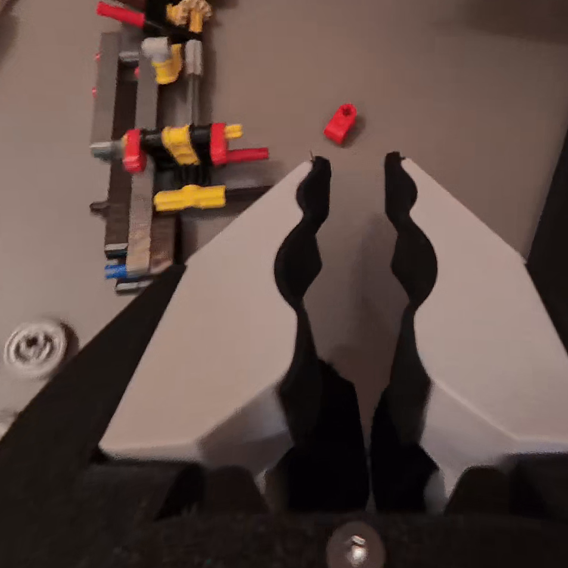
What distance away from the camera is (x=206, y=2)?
8.03 inches

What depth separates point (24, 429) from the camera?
0.076 meters

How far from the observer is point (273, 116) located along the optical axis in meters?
0.191

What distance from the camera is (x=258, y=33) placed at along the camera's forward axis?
0.200 m

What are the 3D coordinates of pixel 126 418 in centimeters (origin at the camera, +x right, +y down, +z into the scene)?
(-2.0, 1.7, 7.5)

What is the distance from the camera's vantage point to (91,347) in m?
0.086

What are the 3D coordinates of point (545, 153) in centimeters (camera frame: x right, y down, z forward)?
(11.1, -5.6, 18.1)

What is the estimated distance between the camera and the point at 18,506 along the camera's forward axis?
6.8cm

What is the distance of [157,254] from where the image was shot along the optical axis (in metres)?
0.173

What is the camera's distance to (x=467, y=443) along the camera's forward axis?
0.067 meters

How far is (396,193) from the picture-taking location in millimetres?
124
